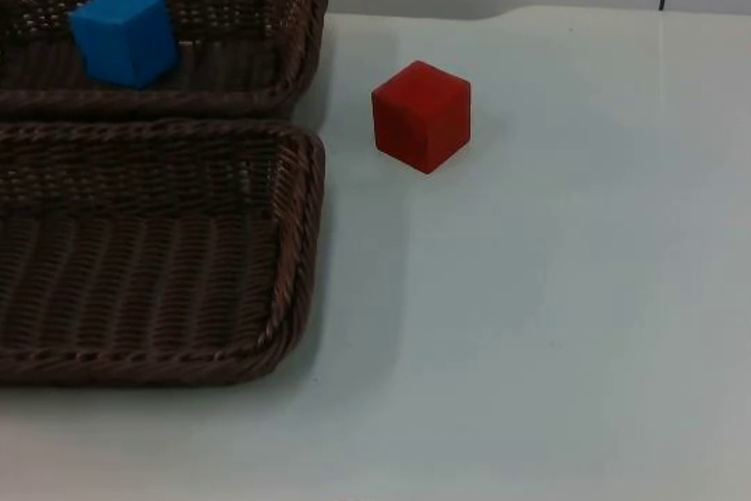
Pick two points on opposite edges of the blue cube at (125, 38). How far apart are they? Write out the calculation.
Actual size ~ 6.6 cm
Endpoints: (84, 54), (169, 22)
Size in the image = sqrt((169 - 84)**2 + (54 - 22)**2) = 91 px
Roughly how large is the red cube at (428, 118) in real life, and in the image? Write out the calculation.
Actual size ~ 7.6 cm
Endpoints: (373, 96), (470, 136)
Size in the image = sqrt((470 - 373)**2 + (136 - 96)**2) = 105 px
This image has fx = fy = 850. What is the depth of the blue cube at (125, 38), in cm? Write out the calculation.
Distance from the camera = focal length * actual size / size in the image = 850 * 6.6 / 91 = 61.6 cm
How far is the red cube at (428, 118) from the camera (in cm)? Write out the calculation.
Distance from the camera = focal length * actual size / size in the image = 850 * 7.6 / 105 = 61.5 cm
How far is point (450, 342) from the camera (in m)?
0.496
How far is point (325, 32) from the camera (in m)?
0.717
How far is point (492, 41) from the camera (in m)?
0.698
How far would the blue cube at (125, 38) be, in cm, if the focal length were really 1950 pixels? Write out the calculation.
Distance from the camera = focal length * actual size / size in the image = 1950 * 6.6 / 91 = 141.4 cm
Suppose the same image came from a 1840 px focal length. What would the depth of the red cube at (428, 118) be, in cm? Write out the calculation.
Distance from the camera = focal length * actual size / size in the image = 1840 * 7.6 / 105 = 133.2 cm
